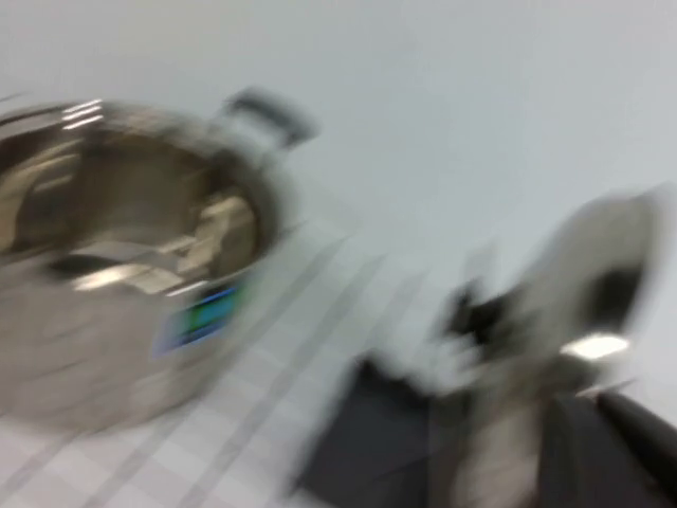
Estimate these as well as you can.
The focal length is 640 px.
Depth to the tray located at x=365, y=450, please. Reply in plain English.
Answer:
In this image, the depth of the tray located at x=365, y=450 is roughly 47.6 cm.
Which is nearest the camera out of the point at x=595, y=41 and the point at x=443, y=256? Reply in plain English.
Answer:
For the point at x=595, y=41 versus the point at x=443, y=256, closer to the camera is the point at x=595, y=41.
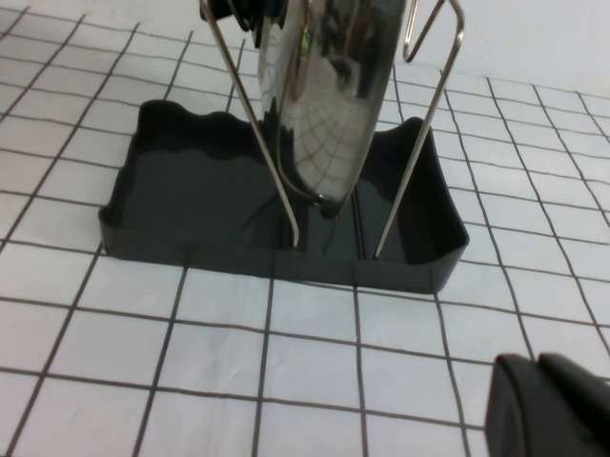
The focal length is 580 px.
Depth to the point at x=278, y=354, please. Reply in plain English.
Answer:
In this image, the depth of the point at x=278, y=354 is roughly 30.2 cm.
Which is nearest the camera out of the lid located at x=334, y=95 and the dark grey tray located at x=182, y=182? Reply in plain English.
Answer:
For the lid located at x=334, y=95 versus the dark grey tray located at x=182, y=182, closer to the camera is the lid.
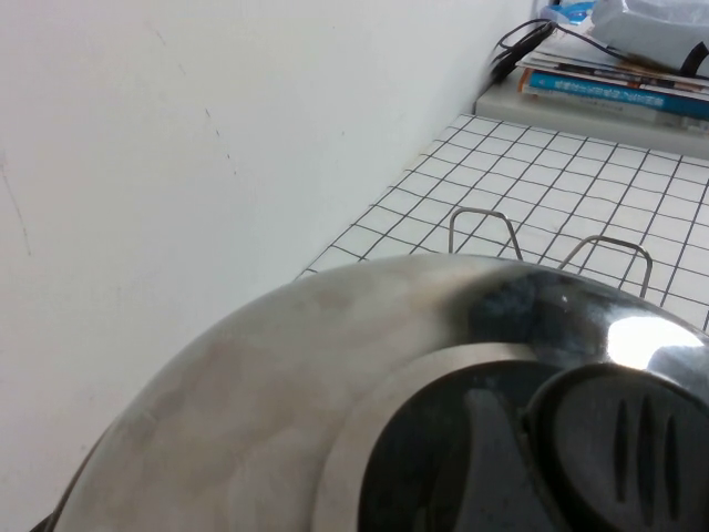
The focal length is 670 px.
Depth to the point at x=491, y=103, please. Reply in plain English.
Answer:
In this image, the depth of the point at x=491, y=103 is roughly 116.7 cm.
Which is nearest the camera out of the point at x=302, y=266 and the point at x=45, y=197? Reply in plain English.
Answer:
For the point at x=302, y=266 versus the point at x=45, y=197, closer to the camera is the point at x=45, y=197.
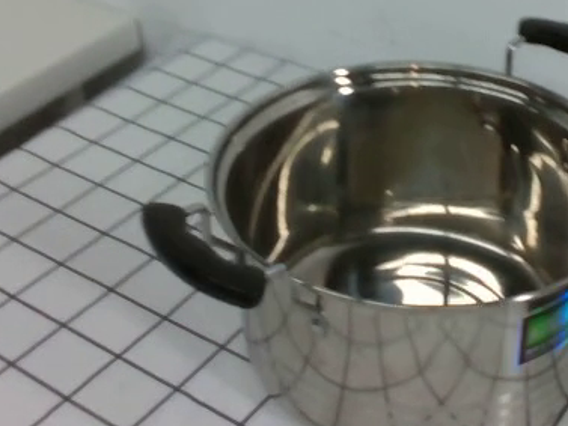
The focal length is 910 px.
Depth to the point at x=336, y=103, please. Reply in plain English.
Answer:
In this image, the depth of the point at x=336, y=103 is roughly 55.6 cm.
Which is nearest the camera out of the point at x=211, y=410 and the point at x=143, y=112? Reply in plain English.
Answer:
For the point at x=211, y=410 versus the point at x=143, y=112, closer to the camera is the point at x=211, y=410.
